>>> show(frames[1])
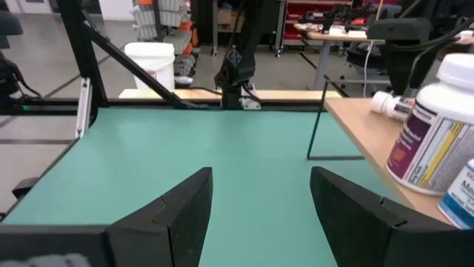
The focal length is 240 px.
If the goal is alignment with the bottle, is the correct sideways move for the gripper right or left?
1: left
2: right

2: right

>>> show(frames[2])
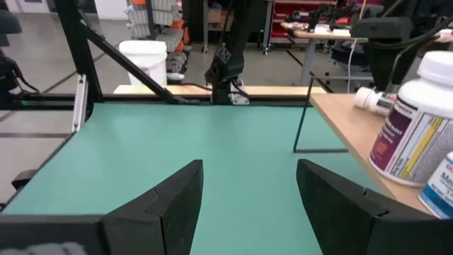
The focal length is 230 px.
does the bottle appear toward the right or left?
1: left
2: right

2: right

